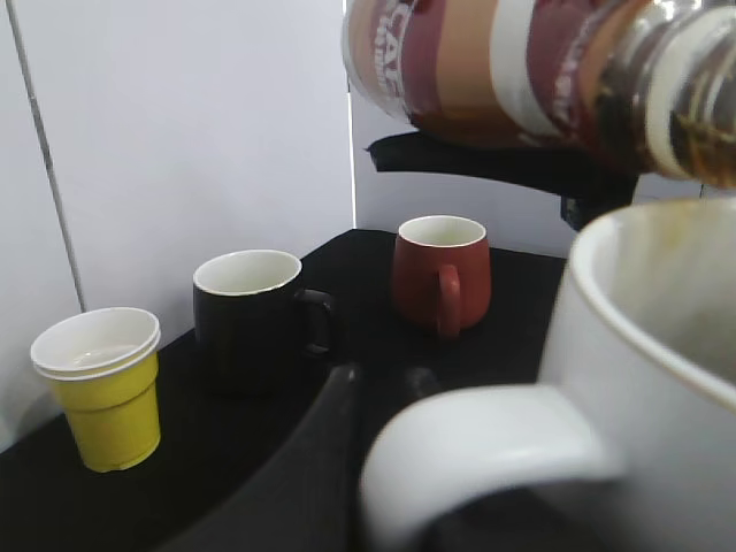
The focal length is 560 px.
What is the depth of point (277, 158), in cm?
59.1
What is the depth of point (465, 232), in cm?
51.3
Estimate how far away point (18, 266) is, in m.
0.37
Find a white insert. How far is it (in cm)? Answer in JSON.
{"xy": [97, 338], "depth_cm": 37.0}
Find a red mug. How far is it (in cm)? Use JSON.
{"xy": [443, 270], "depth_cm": 46.0}
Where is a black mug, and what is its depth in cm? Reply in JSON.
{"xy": [247, 316], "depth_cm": 39.4}
